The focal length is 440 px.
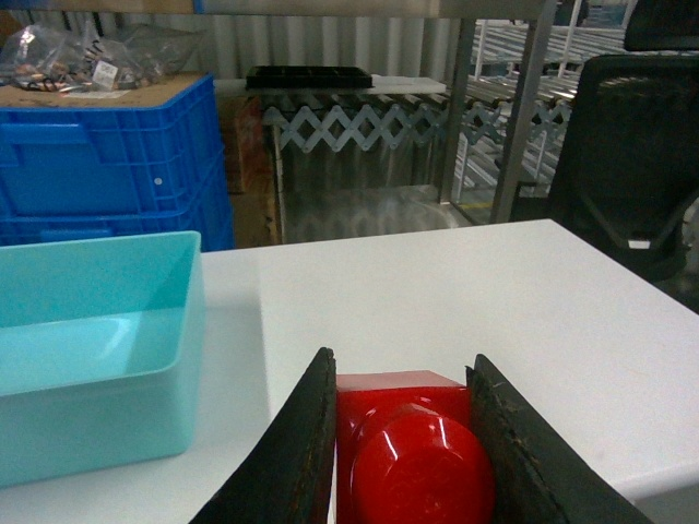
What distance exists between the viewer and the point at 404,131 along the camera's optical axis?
1655 mm

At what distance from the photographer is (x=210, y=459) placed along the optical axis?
36.8 cm

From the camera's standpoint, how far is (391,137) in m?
1.644

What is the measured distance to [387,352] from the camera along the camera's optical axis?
49.5 centimetres

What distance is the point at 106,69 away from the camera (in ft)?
2.536

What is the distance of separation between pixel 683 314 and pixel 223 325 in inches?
23.19

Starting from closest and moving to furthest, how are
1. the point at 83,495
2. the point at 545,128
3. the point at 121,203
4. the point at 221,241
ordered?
the point at 83,495, the point at 121,203, the point at 221,241, the point at 545,128

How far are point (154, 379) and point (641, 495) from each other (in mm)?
404

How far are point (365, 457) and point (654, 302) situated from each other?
66.5cm

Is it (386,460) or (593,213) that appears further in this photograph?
(593,213)

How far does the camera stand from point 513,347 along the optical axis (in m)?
0.514

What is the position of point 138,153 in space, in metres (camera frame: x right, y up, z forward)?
(-0.315, 0.174, 0.634)

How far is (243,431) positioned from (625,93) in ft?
3.539

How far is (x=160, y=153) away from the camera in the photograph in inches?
25.21

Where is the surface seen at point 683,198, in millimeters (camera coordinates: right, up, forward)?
(871, 202, 1160)

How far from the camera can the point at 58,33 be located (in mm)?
768

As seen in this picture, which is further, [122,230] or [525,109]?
[525,109]

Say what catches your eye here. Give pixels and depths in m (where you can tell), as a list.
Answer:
- black chair (634, 153)
- red block (410, 460): 0.074 m
- blue box (99, 405)
